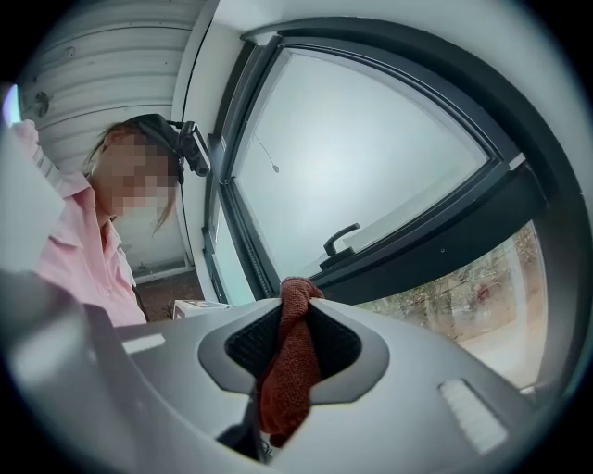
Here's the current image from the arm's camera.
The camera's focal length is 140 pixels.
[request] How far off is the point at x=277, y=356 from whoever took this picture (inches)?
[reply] around 3.2 in
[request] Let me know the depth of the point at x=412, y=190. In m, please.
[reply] around 0.230 m
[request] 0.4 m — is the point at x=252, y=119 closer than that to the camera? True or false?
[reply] false
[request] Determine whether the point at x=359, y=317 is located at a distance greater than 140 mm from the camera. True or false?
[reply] false
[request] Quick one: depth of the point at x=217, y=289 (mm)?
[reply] around 2288 mm
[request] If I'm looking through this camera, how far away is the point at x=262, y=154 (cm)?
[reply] around 59.2 cm
